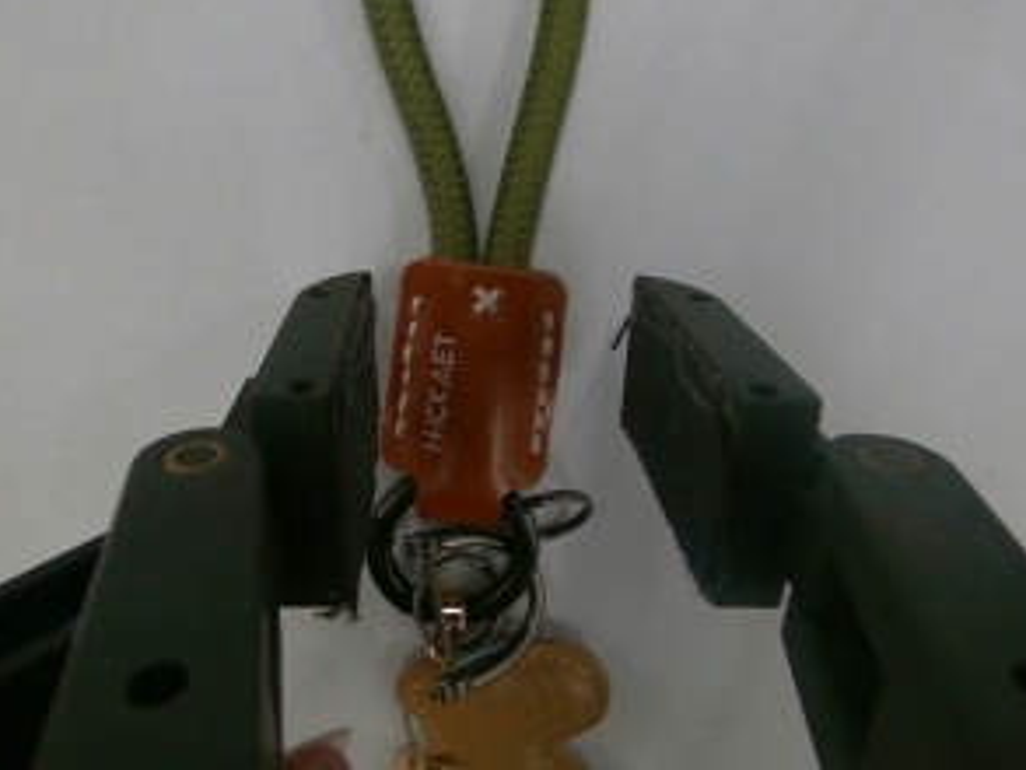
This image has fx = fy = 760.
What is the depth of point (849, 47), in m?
0.120
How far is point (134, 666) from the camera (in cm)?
5.2
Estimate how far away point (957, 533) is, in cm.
6.4
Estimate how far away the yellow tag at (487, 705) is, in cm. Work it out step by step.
True span ≈ 3.5 cm
Opposite edges: (404, 705), (607, 705)
Span in the image = 607 - 404 = 203 px
Depth = focal length × true span / span in the image = 760 × 3.5 / 203 = 13.1 cm
